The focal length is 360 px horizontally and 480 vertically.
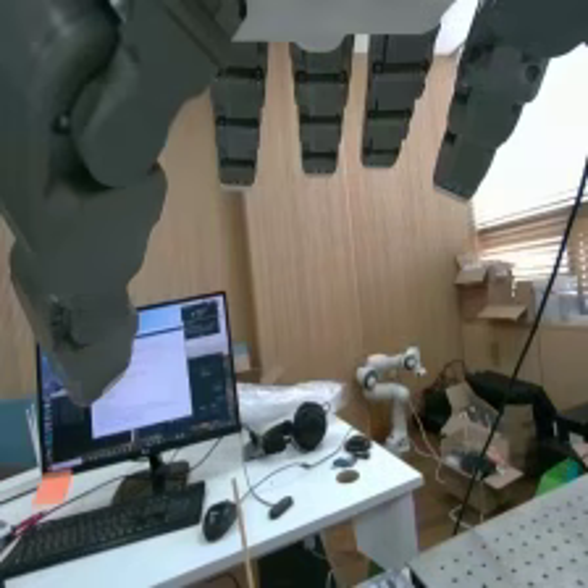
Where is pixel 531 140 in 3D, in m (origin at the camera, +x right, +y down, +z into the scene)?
(1.842, -0.906, 2.809)

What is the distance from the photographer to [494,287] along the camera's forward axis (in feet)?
9.656

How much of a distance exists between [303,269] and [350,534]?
4.612 feet

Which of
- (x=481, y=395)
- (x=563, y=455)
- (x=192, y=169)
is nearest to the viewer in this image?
(x=563, y=455)

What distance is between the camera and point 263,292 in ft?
8.625

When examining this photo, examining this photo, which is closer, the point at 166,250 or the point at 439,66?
the point at 166,250

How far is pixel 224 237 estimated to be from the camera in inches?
107.11

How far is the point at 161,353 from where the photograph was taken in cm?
105.1

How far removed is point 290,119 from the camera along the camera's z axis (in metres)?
2.767

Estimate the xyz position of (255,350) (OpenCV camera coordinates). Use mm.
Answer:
(-311, 323, 2687)

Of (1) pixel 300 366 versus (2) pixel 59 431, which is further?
(1) pixel 300 366

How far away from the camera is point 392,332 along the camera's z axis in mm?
3009

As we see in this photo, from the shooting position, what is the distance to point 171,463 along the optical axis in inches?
43.84

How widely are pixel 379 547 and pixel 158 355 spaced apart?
0.706 m

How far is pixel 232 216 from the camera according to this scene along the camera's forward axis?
2.743 meters

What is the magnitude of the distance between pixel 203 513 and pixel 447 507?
172.0cm

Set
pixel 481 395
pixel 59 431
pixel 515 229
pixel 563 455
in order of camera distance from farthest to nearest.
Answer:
pixel 515 229, pixel 481 395, pixel 563 455, pixel 59 431

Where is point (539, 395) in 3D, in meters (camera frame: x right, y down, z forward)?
(1.379, 0.439, 2.035)

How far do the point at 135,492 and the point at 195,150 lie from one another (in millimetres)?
2102

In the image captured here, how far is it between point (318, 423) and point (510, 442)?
1572 mm

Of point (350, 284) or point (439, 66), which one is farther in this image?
point (439, 66)

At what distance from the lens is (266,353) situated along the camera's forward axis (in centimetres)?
261.4

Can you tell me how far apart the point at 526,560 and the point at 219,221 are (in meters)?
2.498
